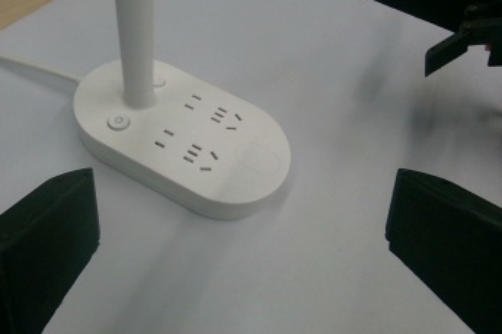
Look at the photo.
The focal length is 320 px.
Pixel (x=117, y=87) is 3 cm above the table.
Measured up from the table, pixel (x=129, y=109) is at 3 cm.
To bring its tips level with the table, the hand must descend 13 cm.
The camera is 23 cm above the table.
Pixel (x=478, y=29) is 10 cm above the table.
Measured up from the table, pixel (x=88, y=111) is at 3 cm.
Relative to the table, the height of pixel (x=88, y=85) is 3 cm.
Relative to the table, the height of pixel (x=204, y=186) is 3 cm.
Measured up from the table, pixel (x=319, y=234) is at 0 cm.
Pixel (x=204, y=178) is 3 cm above the table.
